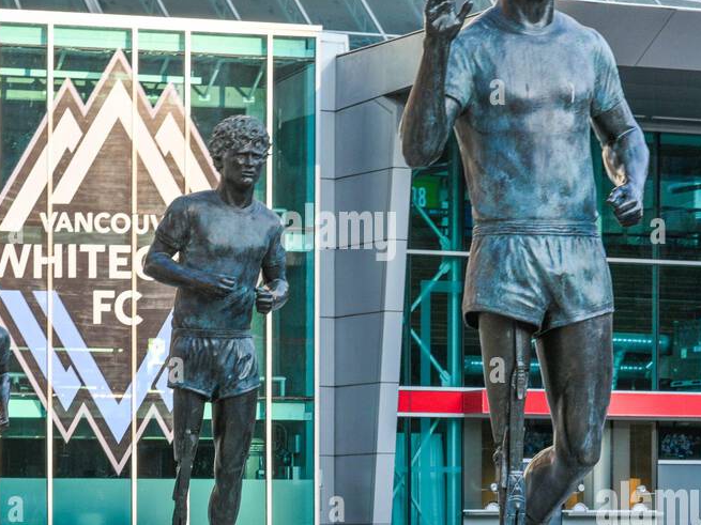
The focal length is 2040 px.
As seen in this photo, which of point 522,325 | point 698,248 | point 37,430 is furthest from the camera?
point 698,248

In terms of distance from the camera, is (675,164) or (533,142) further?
(675,164)

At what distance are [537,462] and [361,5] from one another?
22377mm

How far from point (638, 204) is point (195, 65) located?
68.0 feet

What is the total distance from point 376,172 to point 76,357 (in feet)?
15.6

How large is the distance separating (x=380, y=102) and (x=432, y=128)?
2032cm

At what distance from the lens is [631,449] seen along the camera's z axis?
102 feet

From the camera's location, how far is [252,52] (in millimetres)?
28101

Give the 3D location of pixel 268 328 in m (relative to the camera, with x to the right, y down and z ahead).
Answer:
(-1.14, 0.91, 28.10)

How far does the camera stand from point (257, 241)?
10.6 metres

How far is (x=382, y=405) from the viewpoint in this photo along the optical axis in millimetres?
27641

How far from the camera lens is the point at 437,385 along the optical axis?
97.3ft

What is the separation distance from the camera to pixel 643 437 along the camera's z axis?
3110 cm

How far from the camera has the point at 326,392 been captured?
28.2 metres

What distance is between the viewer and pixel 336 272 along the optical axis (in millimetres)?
28531

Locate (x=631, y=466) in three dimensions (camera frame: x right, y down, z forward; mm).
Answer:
(4278, 3107, 31013)

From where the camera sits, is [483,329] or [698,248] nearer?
[483,329]

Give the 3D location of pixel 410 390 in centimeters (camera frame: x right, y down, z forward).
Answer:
(86, 183, 2911)

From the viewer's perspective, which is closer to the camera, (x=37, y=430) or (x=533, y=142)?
(x=533, y=142)

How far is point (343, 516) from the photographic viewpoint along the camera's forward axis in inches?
1105

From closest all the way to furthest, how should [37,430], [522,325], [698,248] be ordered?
[522,325] → [37,430] → [698,248]

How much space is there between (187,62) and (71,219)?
106 inches

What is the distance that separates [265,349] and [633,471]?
655 centimetres
